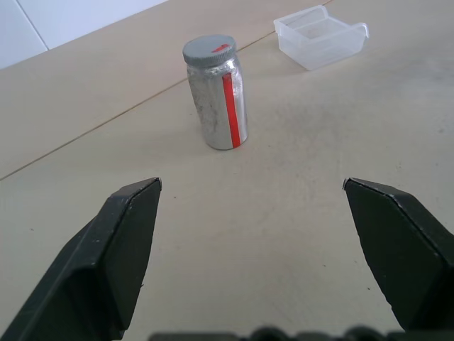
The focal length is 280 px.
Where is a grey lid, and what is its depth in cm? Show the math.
Pixel: (206, 51)
Endpoints: (183, 53), (236, 48)
Size in pixels = sqrt((236 - 183)^2 + (53 - 48)^2) = 53 px
True size: about 4.9 cm
Distance = focal length * true size / size in pixels = 280 * 4.9 / 53 = 25.9 cm
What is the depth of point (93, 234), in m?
0.063
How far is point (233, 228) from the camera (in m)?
0.231
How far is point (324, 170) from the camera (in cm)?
26.1
